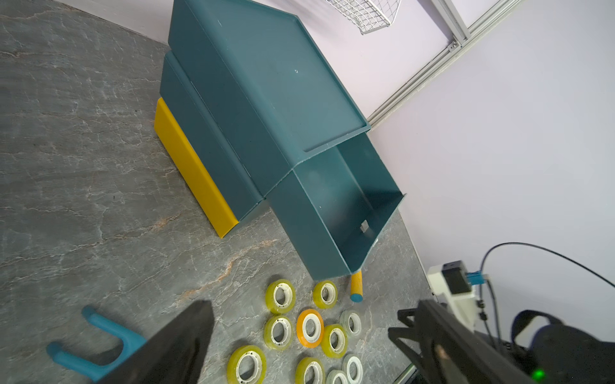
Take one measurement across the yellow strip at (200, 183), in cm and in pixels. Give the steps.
Real size ≈ 19.6 cm
Edge pixels: (156, 110), (229, 230)
Size in the image = √((229 − 156)² + (230 − 110)²) = 140 px
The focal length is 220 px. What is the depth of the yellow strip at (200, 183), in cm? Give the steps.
Distance = focal length × real size / size in the image = 220 × 19.6 / 140 = 30.8 cm
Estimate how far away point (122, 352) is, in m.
0.223
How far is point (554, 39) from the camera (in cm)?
55.1
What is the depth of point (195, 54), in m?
0.224
